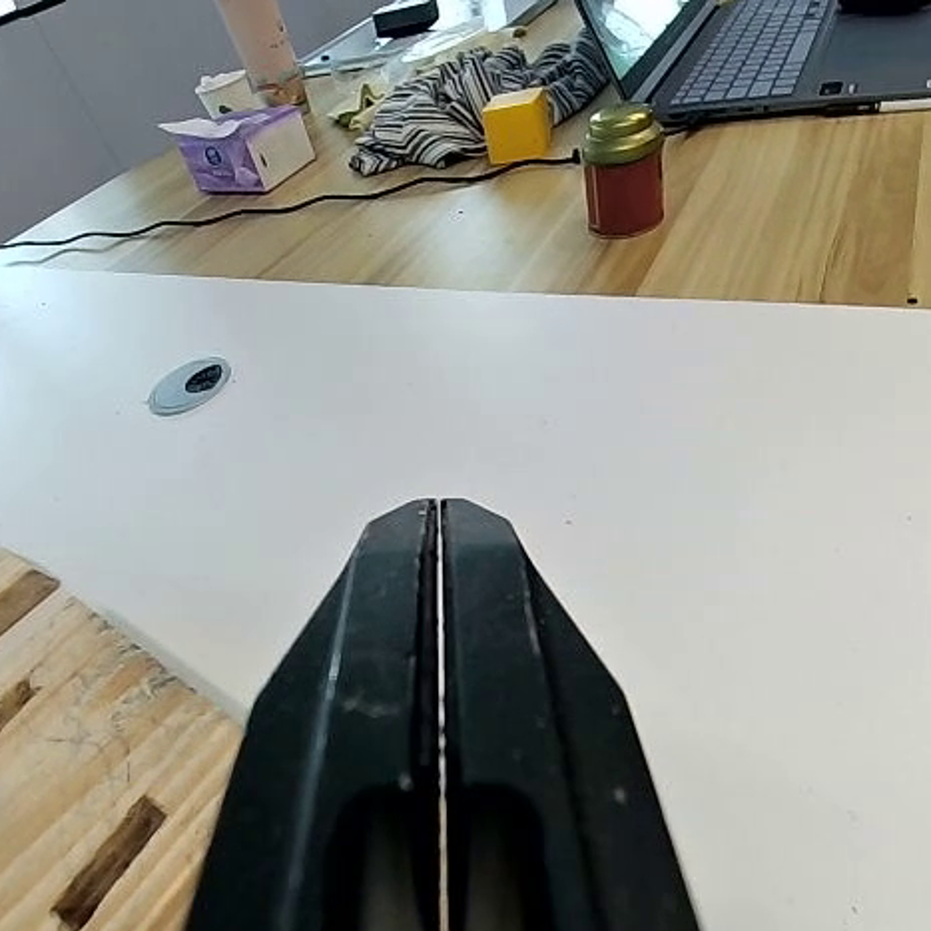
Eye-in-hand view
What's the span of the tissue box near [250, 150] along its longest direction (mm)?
151
